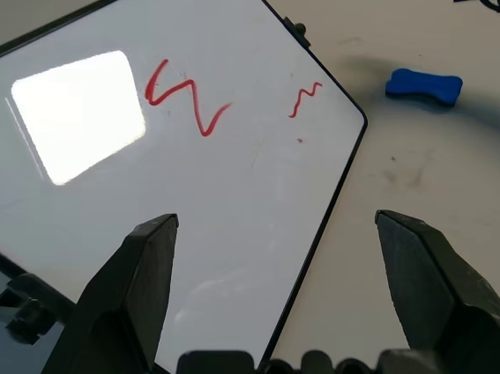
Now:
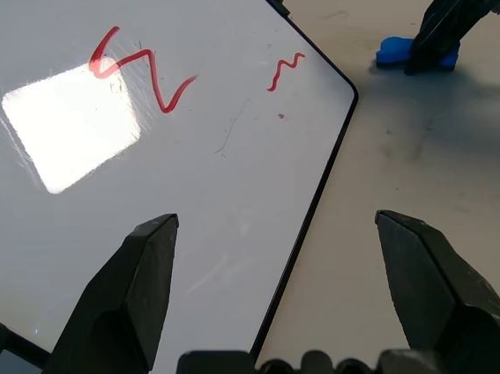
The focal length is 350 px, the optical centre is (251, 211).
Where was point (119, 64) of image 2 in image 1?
[168, 93]
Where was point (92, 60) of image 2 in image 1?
[147, 89]
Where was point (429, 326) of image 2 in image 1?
on the gripper
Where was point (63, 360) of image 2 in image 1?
on the gripper
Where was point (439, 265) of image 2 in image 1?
on the gripper
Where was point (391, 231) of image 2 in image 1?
on the gripper
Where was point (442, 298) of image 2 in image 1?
on the gripper
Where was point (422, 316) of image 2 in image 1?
on the gripper
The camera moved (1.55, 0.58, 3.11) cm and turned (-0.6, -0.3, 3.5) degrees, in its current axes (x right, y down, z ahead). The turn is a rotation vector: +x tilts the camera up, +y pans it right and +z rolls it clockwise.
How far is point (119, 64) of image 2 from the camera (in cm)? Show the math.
Same point in image 1: (168, 93)
Lens distortion: small
Corrected for the turn = (168, 93) rotated by (0.6, 0.3, -3.5) degrees = (162, 94)
Disparity in x = 162 - 119 = 43 px
Pixels from centre = 162 - 251 = -89 px
Depth = (focal length × move right - pixels from centre × move ahead) / disparity = (350 × 1.55 - (-89) × 3.11) / 43 = (542.5 - (-276.79)) / 43 = 819.29 / 43 = 19.1 cm
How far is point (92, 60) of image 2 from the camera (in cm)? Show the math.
Same point in image 1: (147, 89)
Lens distortion: small
Corrected for the turn = (147, 89) rotated by (0.6, 0.3, -3.5) degrees = (141, 92)
Disparity in x = 141 - 92 = 49 px
Pixels from centre = 141 - 251 = -110 px
Depth = (focal length × move right - pixels from centre × move ahead) / disparity = (350 × 1.55 - (-110) × 3.11) / 49 = (542.5 - (-342.1)) / 49 = 884.6 / 49 = 18.1 cm
